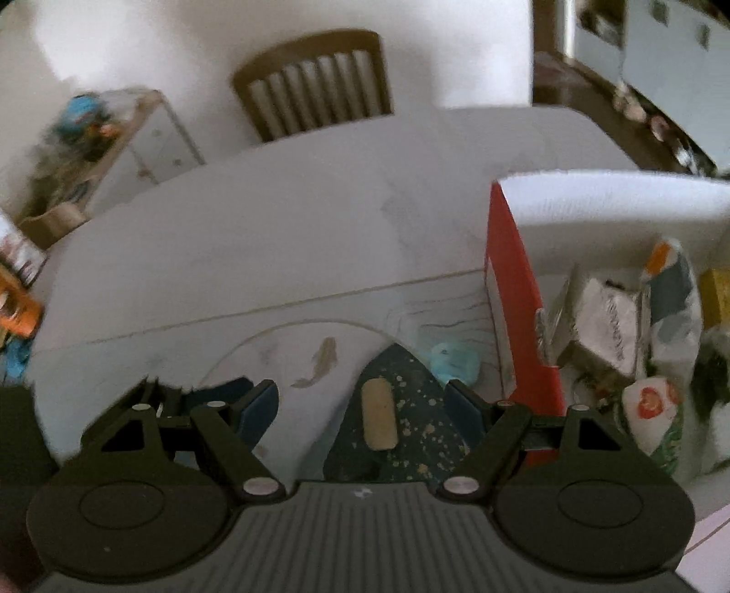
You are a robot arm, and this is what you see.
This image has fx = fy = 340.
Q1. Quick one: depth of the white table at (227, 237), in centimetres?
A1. 38.1 cm

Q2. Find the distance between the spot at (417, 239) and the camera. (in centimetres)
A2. 31.5 cm

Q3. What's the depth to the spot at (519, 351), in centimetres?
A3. 17.5 cm

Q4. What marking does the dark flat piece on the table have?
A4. Light speckles

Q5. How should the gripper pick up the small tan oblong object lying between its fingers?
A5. Pinch it gently across its narrow sides

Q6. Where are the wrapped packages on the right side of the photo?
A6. They are inside the open box with the red side.

